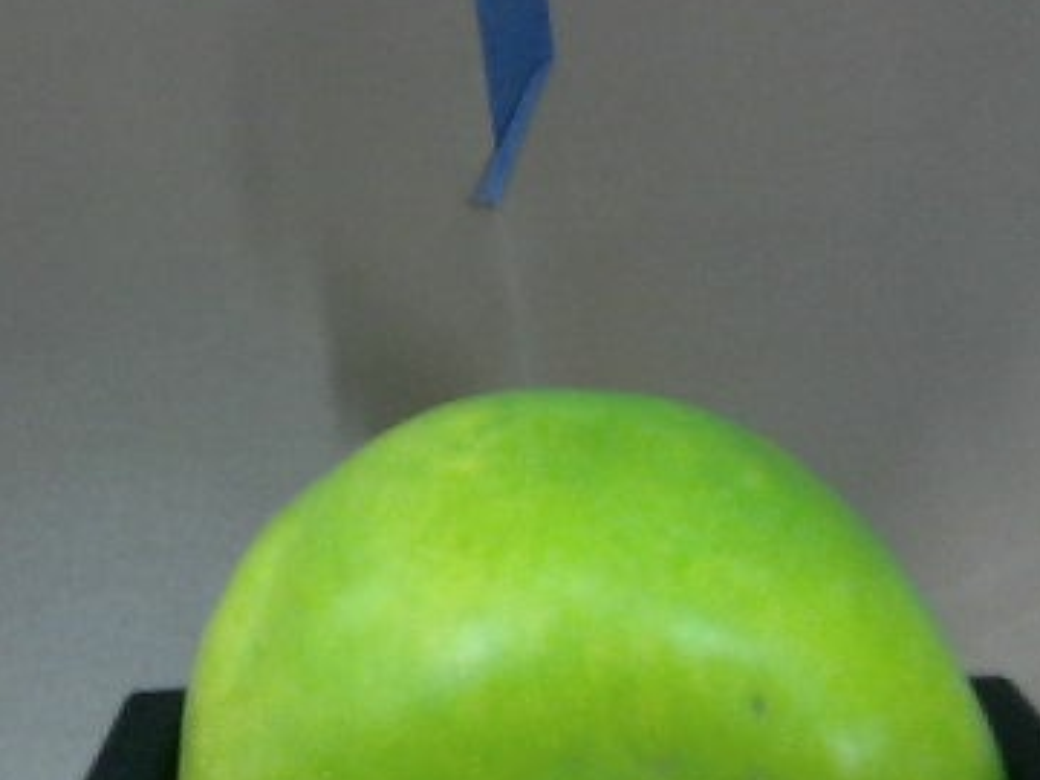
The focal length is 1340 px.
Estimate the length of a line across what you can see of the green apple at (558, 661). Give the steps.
Physical span ≈ 7.5 cm
Edge pixels: (197, 661), (954, 661)
Apparent span = 954 - 197 = 757 px
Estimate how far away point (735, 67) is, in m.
0.222
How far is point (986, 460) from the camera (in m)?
0.230
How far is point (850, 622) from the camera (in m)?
0.122
